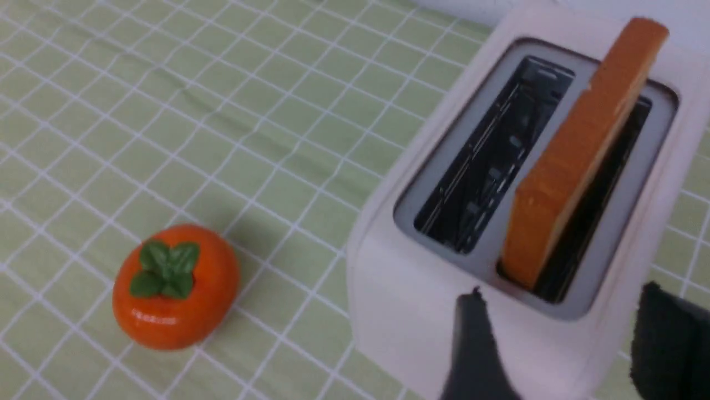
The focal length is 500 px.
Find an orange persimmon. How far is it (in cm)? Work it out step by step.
Position in the image: (176, 285)
Edges: (136, 248), (215, 327)
Apparent size = √((215 − 136)² + (327 − 248)²) = 112 px
Real size ≈ 8.3 cm
Depth = focal length × real size / apparent size = 500 × 8.3 / 112 = 37.1 cm
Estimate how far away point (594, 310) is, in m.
0.214
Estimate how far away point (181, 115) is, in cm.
53.0
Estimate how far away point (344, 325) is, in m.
0.395
